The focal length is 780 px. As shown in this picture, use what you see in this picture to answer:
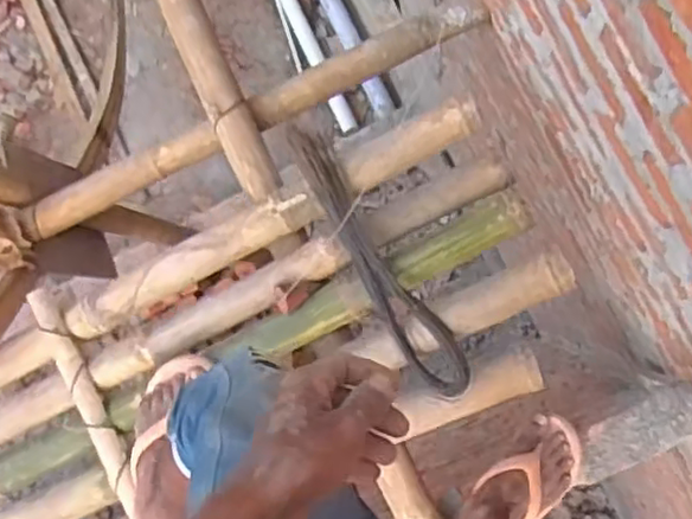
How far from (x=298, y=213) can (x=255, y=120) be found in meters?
0.23

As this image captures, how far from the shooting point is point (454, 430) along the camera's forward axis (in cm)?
179.5

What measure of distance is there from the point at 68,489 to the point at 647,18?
1.00m

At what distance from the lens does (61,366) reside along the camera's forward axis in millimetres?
1133

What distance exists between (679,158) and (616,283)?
54.0 cm

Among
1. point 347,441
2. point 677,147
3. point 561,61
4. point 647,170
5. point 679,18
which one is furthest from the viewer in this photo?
point 561,61

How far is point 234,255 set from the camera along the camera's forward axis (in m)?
1.12

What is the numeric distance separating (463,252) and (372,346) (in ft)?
0.60

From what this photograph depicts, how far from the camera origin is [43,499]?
1.15 metres

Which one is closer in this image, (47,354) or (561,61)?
(561,61)

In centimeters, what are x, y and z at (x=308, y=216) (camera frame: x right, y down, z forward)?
(-5.2, -6.0, 108.6)

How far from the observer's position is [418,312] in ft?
3.41

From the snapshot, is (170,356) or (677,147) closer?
(677,147)

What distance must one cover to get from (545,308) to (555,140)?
5.754 feet

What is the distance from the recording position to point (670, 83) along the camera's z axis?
2.106 feet

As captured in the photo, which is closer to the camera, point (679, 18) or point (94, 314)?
point (679, 18)

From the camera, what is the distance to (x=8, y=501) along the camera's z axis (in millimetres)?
1182

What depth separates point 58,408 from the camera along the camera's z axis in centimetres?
116.2

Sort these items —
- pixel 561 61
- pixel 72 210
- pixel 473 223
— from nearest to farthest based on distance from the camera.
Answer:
pixel 561 61 → pixel 473 223 → pixel 72 210

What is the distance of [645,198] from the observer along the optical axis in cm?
85.1

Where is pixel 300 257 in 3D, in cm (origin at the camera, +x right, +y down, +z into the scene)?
(-6.6, -0.3, 113.6)

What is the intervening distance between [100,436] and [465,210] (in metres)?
0.62

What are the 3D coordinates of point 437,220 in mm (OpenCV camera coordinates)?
(128, -54, 1079)
